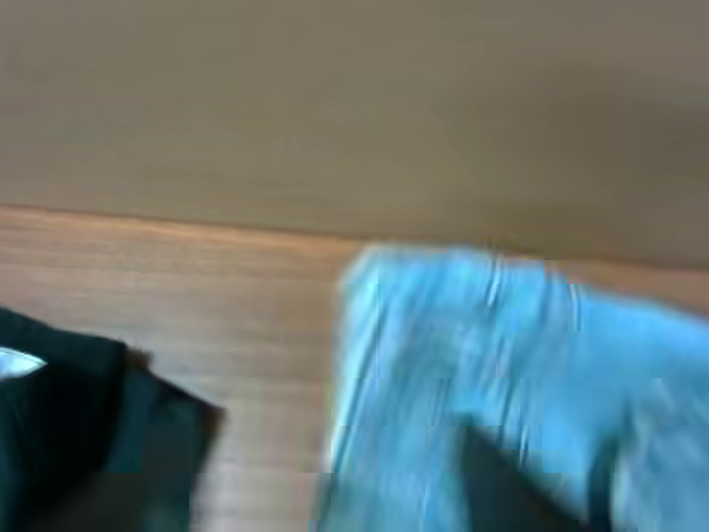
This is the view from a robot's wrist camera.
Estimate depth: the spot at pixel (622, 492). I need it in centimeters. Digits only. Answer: 25
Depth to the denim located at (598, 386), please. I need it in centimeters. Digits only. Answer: 27
